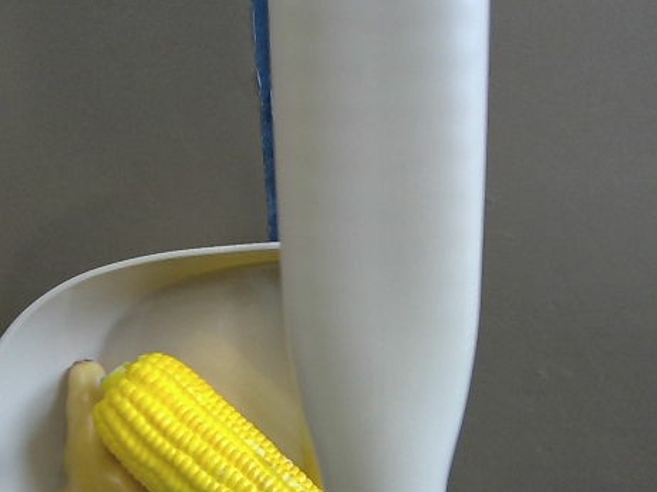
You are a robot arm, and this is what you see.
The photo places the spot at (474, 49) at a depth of 11cm.
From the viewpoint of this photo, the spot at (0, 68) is 35cm away.
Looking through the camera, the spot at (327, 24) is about 10cm away.
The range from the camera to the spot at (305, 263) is 11cm.
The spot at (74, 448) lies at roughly 31cm from the camera.
